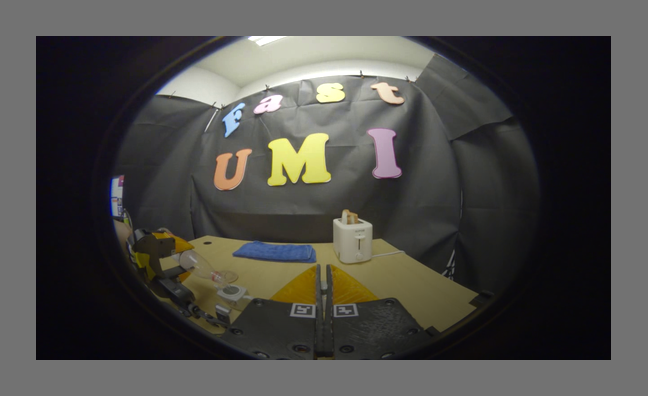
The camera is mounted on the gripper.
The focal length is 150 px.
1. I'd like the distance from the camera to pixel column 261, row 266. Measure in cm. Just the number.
50.8
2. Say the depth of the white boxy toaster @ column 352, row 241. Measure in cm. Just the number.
50.7
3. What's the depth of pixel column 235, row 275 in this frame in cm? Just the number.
40.4
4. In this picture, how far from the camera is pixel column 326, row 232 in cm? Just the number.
80.2
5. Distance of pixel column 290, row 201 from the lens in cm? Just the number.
80.2
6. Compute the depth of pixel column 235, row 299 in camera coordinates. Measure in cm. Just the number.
20.1
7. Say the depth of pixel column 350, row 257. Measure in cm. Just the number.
51.5
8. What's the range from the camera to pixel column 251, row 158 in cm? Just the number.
83.0
